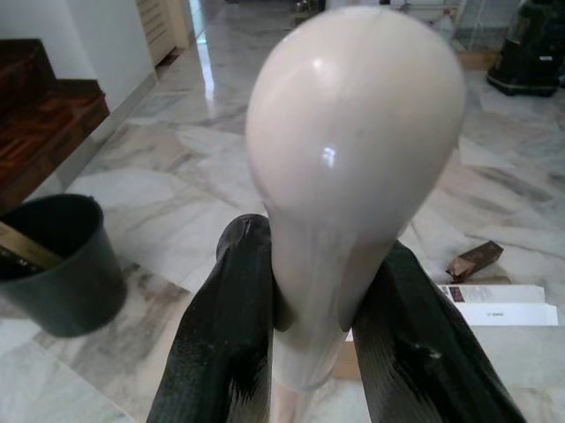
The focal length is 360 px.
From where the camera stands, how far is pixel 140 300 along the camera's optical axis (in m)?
0.997

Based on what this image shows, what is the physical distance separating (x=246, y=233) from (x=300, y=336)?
0.090 feet

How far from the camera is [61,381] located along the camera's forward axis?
2.769 feet

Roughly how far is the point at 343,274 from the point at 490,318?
1.003 meters

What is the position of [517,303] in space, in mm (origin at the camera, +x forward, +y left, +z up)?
(895, -579, -231)

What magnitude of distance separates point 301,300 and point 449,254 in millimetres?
1126

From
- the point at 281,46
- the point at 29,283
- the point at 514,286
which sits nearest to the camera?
the point at 281,46

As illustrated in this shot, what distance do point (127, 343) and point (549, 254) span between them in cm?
121.0

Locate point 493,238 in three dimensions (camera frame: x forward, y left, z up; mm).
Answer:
(1125, -652, -86)

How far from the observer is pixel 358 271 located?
0.064 meters

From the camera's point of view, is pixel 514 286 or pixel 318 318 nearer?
pixel 318 318

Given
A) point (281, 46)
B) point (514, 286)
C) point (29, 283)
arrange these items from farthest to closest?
1. point (514, 286)
2. point (29, 283)
3. point (281, 46)

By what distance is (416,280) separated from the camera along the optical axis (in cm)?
7.1

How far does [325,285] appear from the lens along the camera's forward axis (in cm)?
6.6

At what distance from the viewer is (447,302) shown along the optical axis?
6.9 cm

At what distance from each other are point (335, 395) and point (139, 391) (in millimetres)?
442

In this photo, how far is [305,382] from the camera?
0.112 meters

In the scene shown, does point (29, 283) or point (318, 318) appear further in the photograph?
point (29, 283)

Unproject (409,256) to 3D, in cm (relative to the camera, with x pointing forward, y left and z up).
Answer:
(7.8, -2.7, -1.0)

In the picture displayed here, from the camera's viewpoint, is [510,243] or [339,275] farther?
[510,243]

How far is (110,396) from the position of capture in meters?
0.814

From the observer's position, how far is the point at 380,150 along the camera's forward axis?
2.17 inches
